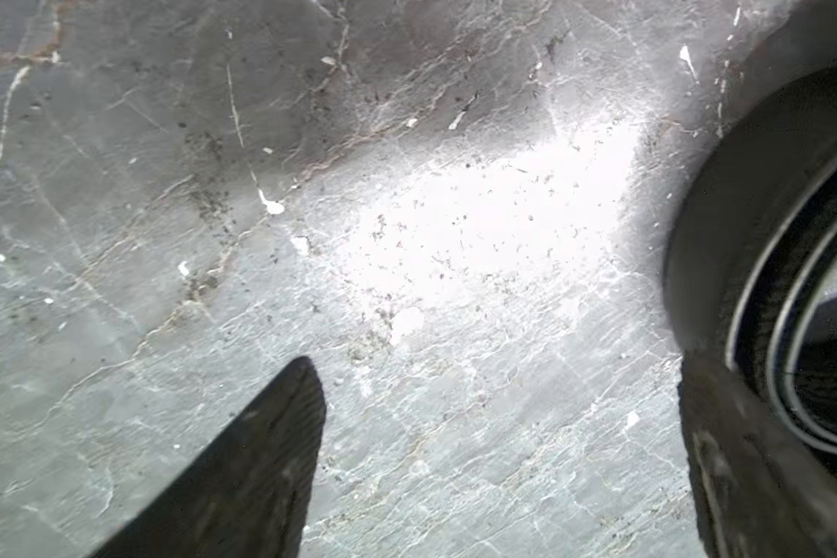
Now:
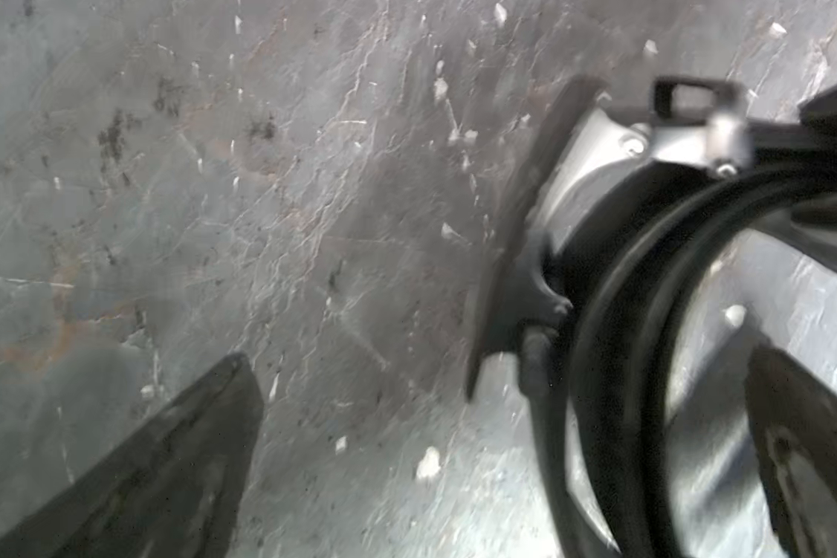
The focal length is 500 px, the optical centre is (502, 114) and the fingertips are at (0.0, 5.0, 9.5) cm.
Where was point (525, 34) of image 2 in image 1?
out of view
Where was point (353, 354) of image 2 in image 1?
[540, 130]
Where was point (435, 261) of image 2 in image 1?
[656, 81]
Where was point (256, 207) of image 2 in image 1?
out of view
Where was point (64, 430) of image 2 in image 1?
[232, 58]
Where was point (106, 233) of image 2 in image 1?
out of view
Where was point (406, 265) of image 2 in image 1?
[628, 70]
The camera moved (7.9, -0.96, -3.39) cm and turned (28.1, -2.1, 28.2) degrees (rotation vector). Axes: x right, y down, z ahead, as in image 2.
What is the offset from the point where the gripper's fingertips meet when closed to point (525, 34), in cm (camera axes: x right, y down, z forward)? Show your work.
In image 1: out of view, so can't triangulate
Depth ~ 19.5 cm
Right of the camera ~ 0.9 cm
Down from the camera ~ -2.9 cm
Offset = (right, down, depth) - fingertips = (0.9, -2.9, 19.5) - (0.0, 5.0, 9.5) = (0.9, -7.9, 10.0) cm
Between the fingers? no
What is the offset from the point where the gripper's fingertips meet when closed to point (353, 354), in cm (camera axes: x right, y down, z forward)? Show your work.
In image 1: (540, 130)
Lens distortion: small
With the camera's turn undone = (540, 130) rotated by (-28.1, 2.1, -28.2) degrees = (634, 361)
Disparity in x = 634 - 353 = 281 px
Pixels from centre = 634 - 502 = 132 px
Depth = (focal length * move right - pixels from centre * move ahead) / disparity = (500 * 7.9 - 132 * (-3.39)) / 281 = (3950 - (-447.48)) / 281 = 4397.48 / 281 = 15.6 cm
Right of the camera ~ -4.7 cm
Down from the camera ~ 7.1 cm
Offset = (right, down, depth) - fingertips = (-4.7, 7.1, 15.6) - (0.0, 5.0, 9.5) = (-4.7, 2.1, 6.1) cm
Between the fingers? no
